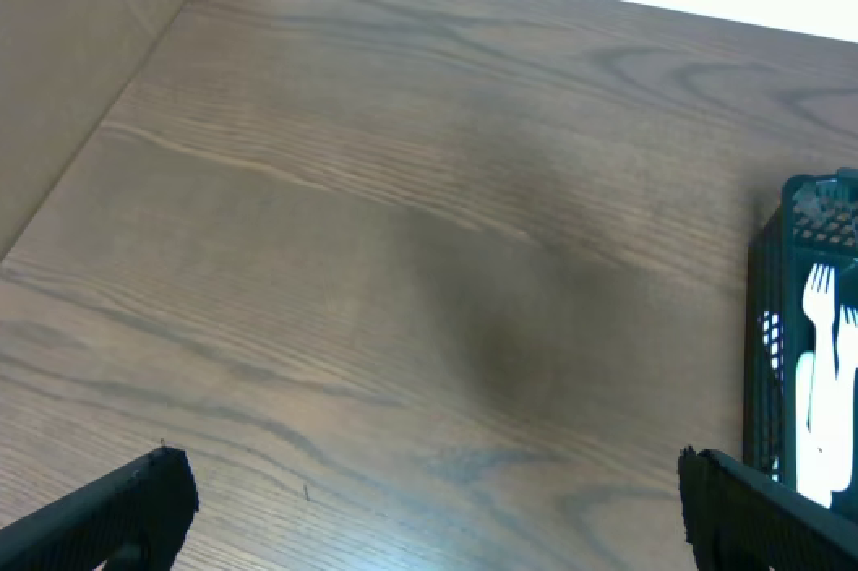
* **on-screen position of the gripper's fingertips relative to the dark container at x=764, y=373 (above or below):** Below
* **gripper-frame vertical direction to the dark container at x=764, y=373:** Down
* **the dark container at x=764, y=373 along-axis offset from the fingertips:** 26.9 cm
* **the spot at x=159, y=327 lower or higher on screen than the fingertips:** Higher
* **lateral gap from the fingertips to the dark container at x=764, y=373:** Right by 26.2 cm
